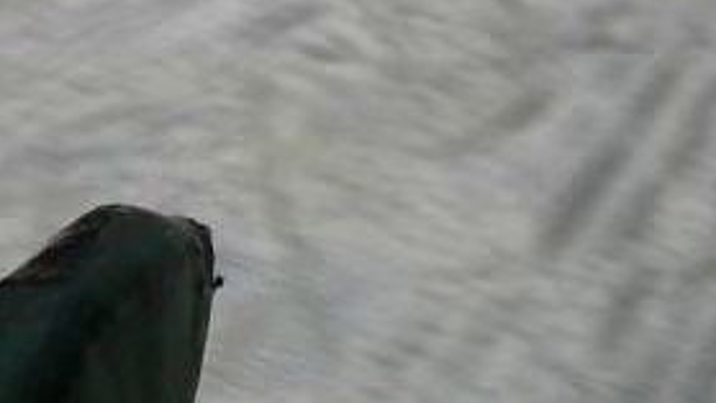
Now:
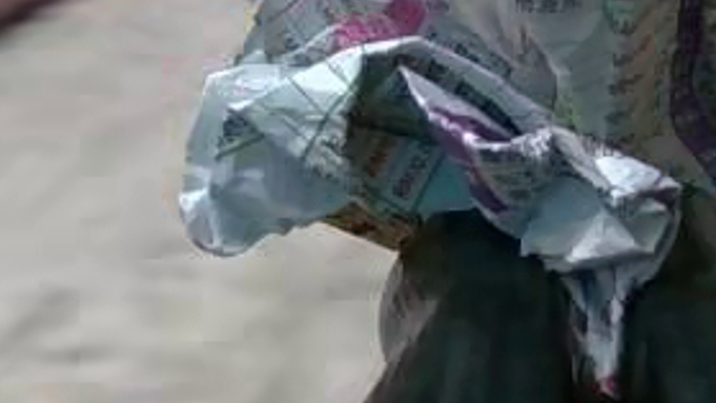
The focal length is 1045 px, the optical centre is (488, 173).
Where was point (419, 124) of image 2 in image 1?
moved
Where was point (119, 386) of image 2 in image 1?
[368, 77]
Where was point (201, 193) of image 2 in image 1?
moved
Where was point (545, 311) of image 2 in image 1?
on the gripper
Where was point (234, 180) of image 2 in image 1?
moved
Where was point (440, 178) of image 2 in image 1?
moved
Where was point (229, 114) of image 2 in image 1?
moved
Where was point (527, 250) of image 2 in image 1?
moved
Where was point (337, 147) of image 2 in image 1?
moved
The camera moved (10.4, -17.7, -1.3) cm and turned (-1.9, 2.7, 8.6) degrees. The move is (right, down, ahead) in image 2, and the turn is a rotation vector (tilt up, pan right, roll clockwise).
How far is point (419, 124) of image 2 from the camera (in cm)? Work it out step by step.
Match in image 1: it moved, so can't triangulate
Estimated depth ~ 8.1 cm
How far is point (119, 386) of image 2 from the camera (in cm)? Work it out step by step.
Match in image 1: (368, 77)
Lens distortion: small
Without the rotation = (368, 77) rotated by (1.9, -2.7, -8.6) degrees = (302, 64)
Disparity in y = 64 - 386 = -322 px
Pixels from centre = 64 - 173 = -109 px
Depth = (focal length * move down - pixels from centre * move ahead) / disparity = (1045 * (-17.7) - (-109) * (-1.3)) / (-322) = (-18496.5 - 141.7) / (-322) = -18638.2 / (-322) = 57.9 cm
